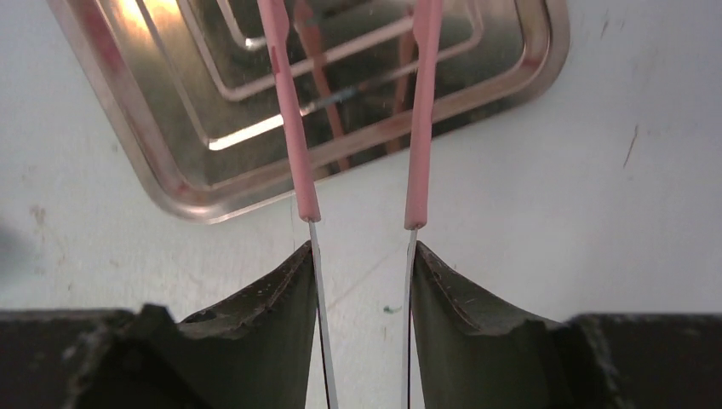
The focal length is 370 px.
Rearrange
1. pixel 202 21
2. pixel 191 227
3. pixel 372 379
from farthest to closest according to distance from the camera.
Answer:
pixel 372 379 > pixel 191 227 > pixel 202 21

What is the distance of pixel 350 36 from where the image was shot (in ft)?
0.68

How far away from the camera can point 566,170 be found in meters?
0.22

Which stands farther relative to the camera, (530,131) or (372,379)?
(372,379)

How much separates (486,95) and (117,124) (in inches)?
8.49

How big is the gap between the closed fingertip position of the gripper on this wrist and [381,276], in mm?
98

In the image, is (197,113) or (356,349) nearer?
(197,113)

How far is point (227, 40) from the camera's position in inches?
8.27

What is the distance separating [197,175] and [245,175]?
0.03 metres

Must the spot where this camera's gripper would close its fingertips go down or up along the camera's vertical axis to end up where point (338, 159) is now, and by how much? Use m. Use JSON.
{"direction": "up", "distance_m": 0.045}

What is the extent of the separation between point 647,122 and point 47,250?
39.0cm

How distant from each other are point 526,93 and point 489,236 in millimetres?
88

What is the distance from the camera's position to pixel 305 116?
21.9 cm

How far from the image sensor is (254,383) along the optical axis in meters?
0.07

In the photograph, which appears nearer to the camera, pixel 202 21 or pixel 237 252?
pixel 202 21

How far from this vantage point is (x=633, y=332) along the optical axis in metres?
0.03

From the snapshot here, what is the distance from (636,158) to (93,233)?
348 mm

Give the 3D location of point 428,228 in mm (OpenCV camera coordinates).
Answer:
(41, 15, 234)

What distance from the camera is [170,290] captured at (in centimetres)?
24.7

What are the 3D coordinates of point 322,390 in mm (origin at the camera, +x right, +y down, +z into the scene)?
(-30, 133, 262)

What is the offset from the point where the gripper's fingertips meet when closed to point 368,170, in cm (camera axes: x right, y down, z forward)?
(0.3, -3.9, 7.7)

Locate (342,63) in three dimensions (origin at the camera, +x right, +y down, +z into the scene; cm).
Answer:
(-1.2, -8.2, 21.2)

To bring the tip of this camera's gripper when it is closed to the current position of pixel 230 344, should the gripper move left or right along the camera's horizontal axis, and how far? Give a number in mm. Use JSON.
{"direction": "left", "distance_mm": 19}

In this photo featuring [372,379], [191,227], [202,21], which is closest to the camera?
[202,21]

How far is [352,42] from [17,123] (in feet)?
0.69

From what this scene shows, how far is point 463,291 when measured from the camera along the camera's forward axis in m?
0.09

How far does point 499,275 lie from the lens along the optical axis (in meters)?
0.24
